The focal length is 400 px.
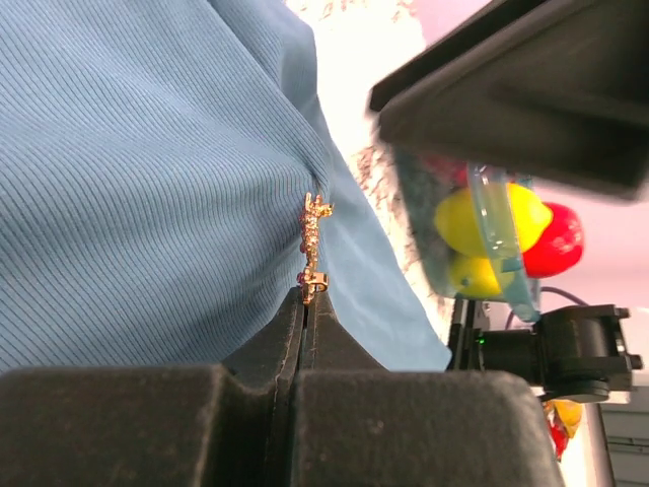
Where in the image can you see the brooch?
(313, 237)

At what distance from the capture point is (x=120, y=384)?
3.3 centimetres

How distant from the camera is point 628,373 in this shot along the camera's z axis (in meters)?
0.347

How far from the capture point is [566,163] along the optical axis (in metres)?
0.123

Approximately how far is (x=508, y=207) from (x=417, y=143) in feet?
0.618

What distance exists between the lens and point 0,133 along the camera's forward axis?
8.9cm

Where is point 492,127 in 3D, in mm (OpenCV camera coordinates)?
(50, -37, 120)

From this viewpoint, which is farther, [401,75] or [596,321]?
[596,321]

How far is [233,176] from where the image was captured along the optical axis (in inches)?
5.05

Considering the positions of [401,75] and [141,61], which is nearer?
[141,61]

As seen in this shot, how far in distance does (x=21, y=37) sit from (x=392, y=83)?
0.392 ft

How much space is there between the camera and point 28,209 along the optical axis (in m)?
0.087

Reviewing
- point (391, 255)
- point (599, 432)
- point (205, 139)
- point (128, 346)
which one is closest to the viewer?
point (128, 346)

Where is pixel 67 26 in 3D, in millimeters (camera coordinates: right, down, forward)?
(-72, -61, 109)

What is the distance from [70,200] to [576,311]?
0.436 metres

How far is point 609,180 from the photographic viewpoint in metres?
0.120

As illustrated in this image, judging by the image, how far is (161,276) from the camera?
4.41 inches

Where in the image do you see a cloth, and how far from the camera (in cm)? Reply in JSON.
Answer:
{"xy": [223, 193], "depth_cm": 12.6}

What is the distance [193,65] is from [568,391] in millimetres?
418
